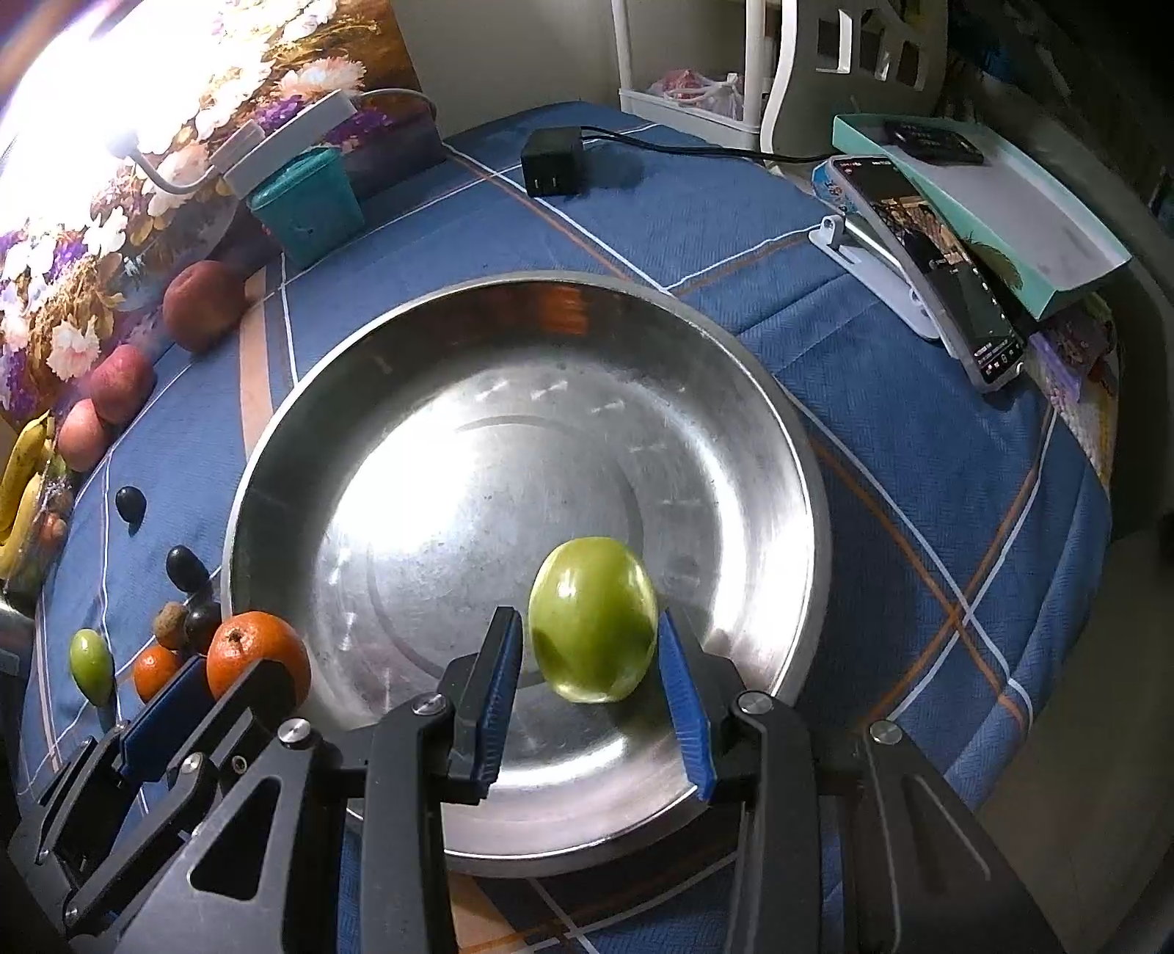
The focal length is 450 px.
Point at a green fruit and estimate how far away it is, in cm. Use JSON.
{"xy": [593, 597], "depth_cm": 11.6}
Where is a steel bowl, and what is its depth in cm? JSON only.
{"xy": [503, 419], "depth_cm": 19.3}
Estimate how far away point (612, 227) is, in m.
0.25
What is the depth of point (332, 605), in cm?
16.6
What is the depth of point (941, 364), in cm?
18.4
